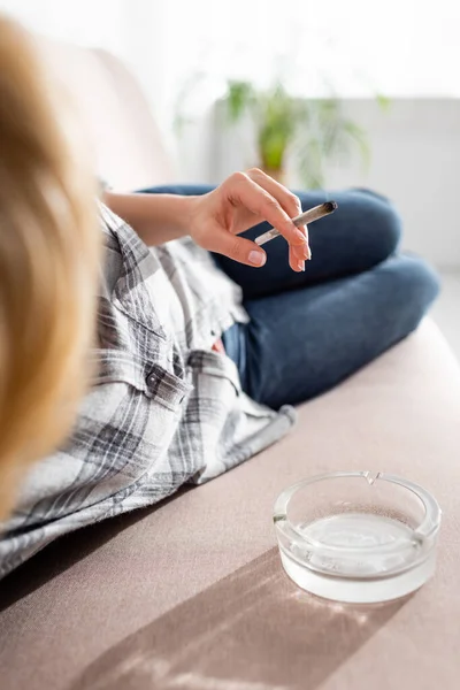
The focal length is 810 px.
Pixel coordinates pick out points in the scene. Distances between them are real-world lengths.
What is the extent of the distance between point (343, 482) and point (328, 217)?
26.1 inches

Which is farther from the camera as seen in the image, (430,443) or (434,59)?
(434,59)

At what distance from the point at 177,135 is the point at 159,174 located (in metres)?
1.27

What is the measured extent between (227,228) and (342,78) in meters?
2.32

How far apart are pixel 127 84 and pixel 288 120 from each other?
1.18 m

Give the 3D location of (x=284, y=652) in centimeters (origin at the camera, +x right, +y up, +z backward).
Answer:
(3, -19, -51)

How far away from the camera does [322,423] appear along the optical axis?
0.94 meters

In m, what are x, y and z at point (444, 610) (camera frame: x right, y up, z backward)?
(0.15, -0.18, -0.55)

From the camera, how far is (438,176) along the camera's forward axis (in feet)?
10.1

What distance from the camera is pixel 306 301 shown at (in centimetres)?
120

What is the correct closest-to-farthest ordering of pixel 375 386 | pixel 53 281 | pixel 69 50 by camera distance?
pixel 53 281 → pixel 375 386 → pixel 69 50

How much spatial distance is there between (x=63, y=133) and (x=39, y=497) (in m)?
0.30

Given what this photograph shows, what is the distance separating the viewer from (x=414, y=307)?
1.29 meters

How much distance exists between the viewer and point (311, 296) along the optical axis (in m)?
1.23

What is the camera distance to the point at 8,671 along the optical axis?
20.3 inches

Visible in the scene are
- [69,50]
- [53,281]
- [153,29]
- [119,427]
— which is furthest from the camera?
[153,29]

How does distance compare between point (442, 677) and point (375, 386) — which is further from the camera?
point (375, 386)

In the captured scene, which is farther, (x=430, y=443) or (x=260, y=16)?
(x=260, y=16)

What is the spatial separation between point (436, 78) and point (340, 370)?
7.51 ft

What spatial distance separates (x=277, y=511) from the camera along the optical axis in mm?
635

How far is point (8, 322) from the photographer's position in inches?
16.6

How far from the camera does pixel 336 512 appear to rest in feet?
2.22

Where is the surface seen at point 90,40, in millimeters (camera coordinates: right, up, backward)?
(-414, 901, -2393)
